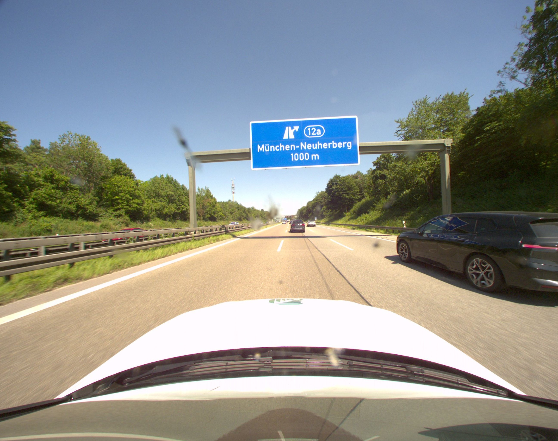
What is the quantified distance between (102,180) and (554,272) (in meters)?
48.9

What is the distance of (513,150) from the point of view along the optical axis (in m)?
18.2

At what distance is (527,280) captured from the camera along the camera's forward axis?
3617 mm

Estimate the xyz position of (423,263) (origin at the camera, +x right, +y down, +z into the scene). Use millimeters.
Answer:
(4276, 1327, 6370)

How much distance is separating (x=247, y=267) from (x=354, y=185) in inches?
2418

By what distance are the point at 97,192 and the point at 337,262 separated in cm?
5275

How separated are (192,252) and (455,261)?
10.2 metres

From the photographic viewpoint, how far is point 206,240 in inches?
563

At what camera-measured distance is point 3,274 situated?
4.37 meters

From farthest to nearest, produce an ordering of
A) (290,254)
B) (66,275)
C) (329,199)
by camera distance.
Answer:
(329,199) → (290,254) → (66,275)

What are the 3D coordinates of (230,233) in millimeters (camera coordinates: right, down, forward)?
(-5448, 1426, 21797)

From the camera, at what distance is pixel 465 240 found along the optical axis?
477cm

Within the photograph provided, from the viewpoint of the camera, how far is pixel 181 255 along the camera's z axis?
9650mm

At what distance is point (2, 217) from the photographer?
76.9ft

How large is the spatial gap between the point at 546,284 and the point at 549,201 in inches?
660

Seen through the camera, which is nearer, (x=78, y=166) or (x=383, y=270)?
(x=383, y=270)

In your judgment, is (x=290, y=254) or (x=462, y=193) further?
(x=462, y=193)

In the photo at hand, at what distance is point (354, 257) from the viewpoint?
8426mm

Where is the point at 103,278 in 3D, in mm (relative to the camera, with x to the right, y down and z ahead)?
(-4988, 1612, 5789)

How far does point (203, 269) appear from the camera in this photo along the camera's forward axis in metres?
6.69

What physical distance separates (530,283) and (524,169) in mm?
23928

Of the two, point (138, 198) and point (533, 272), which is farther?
point (138, 198)

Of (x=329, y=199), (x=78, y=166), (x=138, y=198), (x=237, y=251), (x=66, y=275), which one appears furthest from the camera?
(x=329, y=199)
